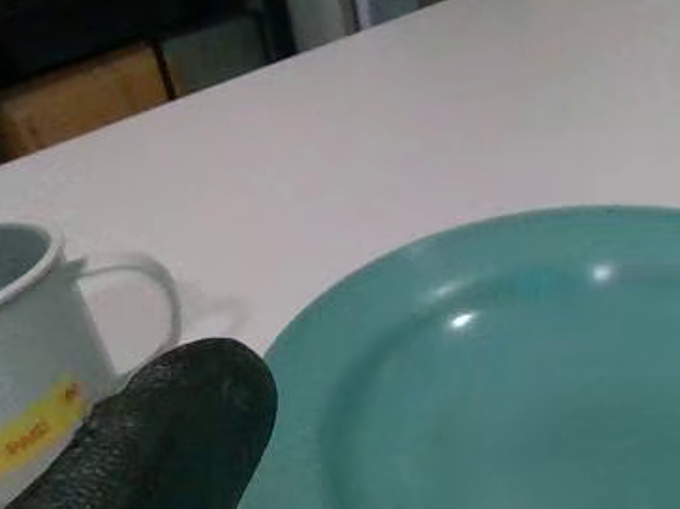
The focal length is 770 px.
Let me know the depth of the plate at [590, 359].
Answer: 276 mm
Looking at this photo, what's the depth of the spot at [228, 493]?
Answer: 87 mm
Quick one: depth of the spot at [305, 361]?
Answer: 276 mm
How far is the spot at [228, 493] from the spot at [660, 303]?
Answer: 241 mm
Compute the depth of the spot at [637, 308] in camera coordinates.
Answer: 288 mm
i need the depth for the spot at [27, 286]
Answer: 265 mm
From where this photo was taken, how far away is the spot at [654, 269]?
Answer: 296 mm
